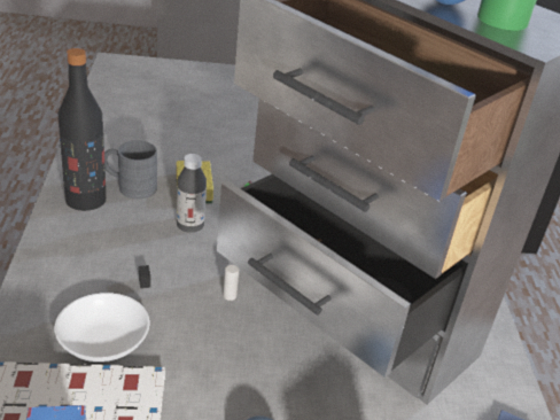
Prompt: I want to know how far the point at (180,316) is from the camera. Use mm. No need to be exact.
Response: Around 1187 millimeters.

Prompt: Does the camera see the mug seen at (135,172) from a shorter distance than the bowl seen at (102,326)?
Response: no

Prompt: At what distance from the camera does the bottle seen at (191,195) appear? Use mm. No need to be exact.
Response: That's 1315 millimeters.

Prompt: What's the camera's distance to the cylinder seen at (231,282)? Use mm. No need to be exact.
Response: 1204 millimeters, roughly.

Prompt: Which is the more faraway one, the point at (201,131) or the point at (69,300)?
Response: The farther one is the point at (201,131).

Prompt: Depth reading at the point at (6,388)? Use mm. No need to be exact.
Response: About 1007 millimeters from the camera.

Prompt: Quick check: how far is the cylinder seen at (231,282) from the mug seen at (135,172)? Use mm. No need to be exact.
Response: It comes to 330 millimeters.

